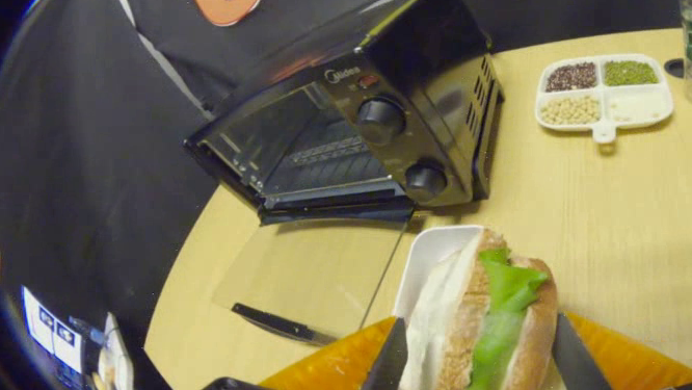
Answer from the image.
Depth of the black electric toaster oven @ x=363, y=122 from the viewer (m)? 0.239 m
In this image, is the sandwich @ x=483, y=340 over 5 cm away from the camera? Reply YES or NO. YES
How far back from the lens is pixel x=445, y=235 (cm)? 25.9 cm
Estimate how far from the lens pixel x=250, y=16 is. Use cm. 75.5 cm
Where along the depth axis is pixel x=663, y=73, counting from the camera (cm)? 24.6 cm
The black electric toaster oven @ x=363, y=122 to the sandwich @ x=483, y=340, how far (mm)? 183 mm
